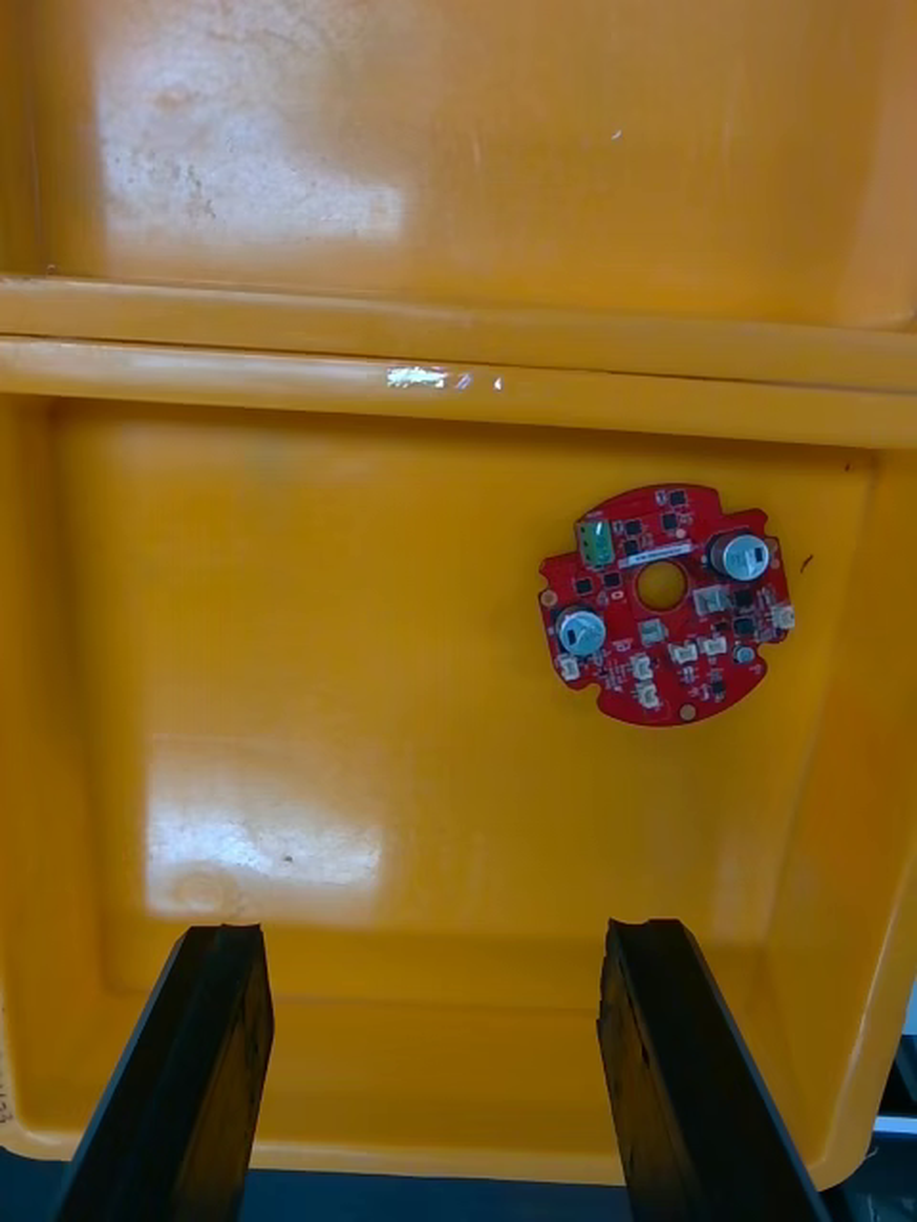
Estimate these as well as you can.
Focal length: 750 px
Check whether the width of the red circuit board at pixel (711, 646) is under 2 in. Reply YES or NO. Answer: NO
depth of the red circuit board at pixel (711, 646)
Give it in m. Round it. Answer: It's about 0.28 m away.
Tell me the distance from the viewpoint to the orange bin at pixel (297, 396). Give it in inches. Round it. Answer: 8 in.
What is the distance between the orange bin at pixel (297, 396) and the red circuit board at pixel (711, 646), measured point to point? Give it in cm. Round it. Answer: It comes to 18 cm.
